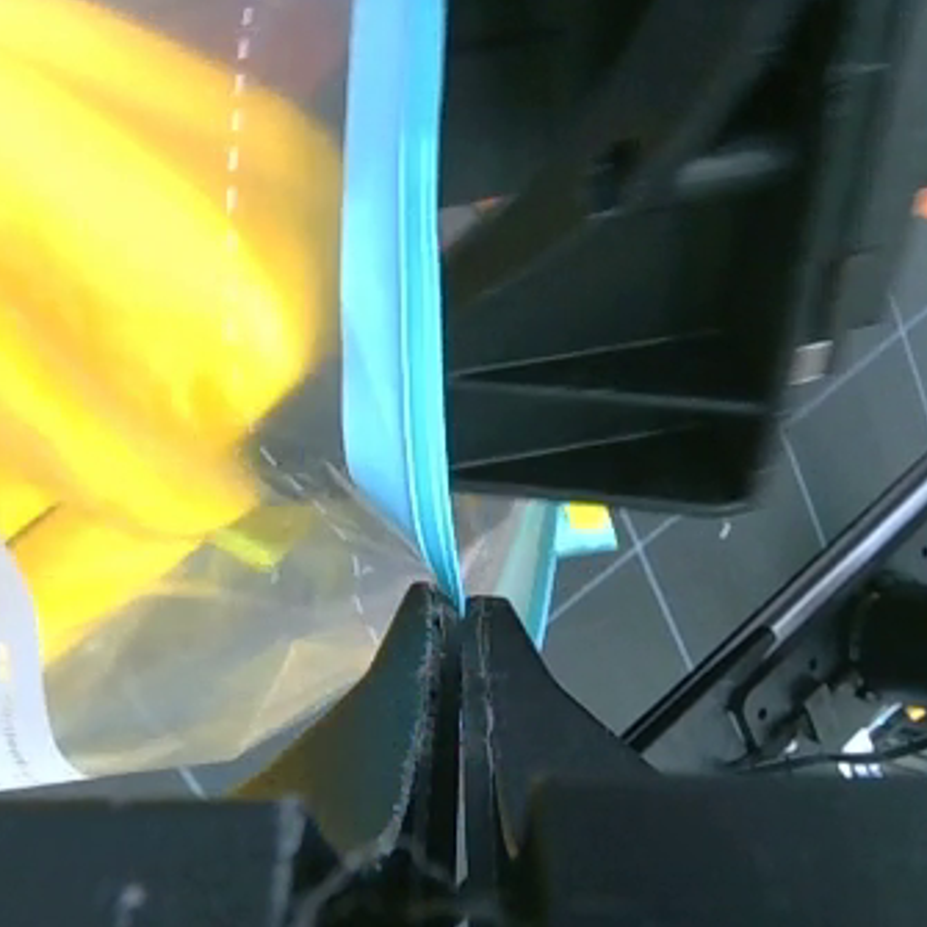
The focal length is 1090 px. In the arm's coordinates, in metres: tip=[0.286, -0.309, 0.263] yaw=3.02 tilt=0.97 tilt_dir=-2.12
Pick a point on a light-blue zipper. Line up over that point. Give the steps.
Light-blue zipper: at (405, 363)
Spot straight below the gripper: (74, 503)
Gap right in the image ≈ -0.012 m, ignoring height (the point only appears right of the landing spot because of the viewpoint)
Gap up in the image ≈ 0.032 m
Image right, in the arm's axes = (cos(yaw), sin(yaw)) = (cos(3.02), sin(3.02)) = (-0.993, 0.121)
Image up, in the arm's axes = (-sin(yaw), cos(yaw)) = (-0.121, -0.993)
Move = gap right * image right + gap up * image up = -0.012 * (-0.993, 0.121) + 0.032 * (-0.121, -0.993) = (0.008, -0.033) m
Target = tip + move = (0.286, -0.309) + (0.008, -0.033) = (0.294, -0.342) m
Length of the move = sqrt(0.008^2 + (-0.033)^2) = 0.034 m
Lined up before moving (within 0.02 m)? 0.034 >= 0.02, so no
